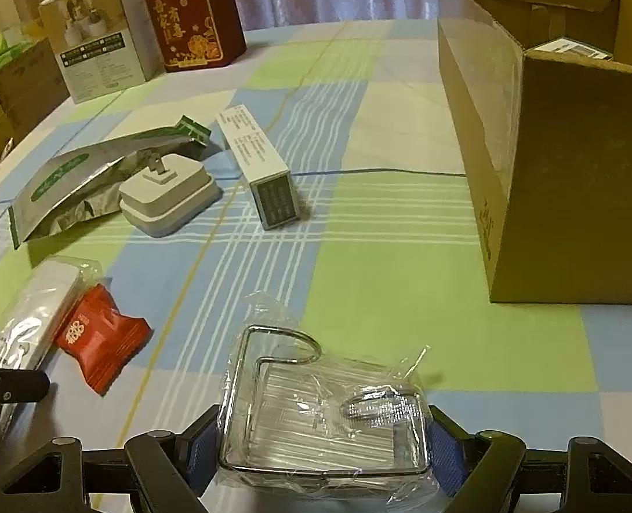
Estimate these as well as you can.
The real-world distance between the surface at (250, 468) and the surface at (500, 178) is approximately 154 mm.
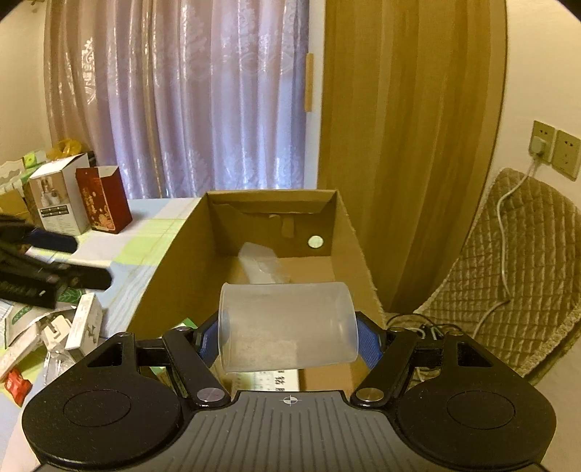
The real-world distance between the surface at (468, 245) and the surface at (325, 146) is approximately 458 mm.
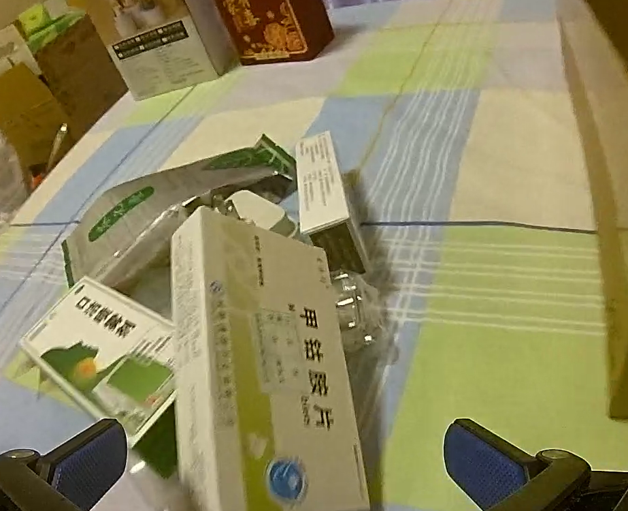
The real-world distance between the surface at (58, 24) and the surface at (486, 99) is approximately 1227 mm.
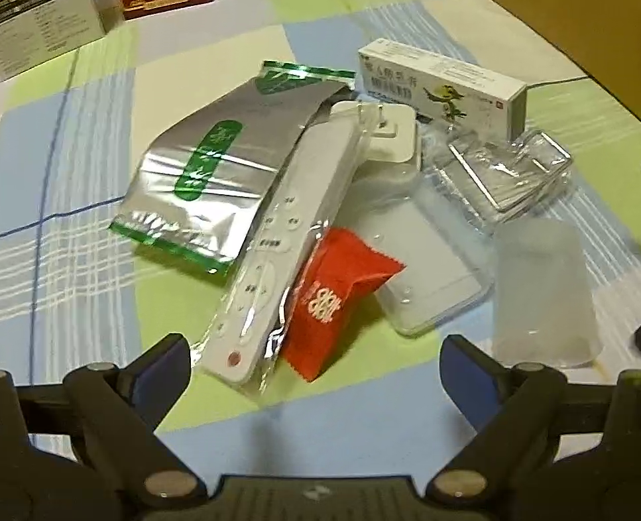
The real-world distance between the surface at (301, 34) and the surface at (573, 397) is approximately 410 mm.
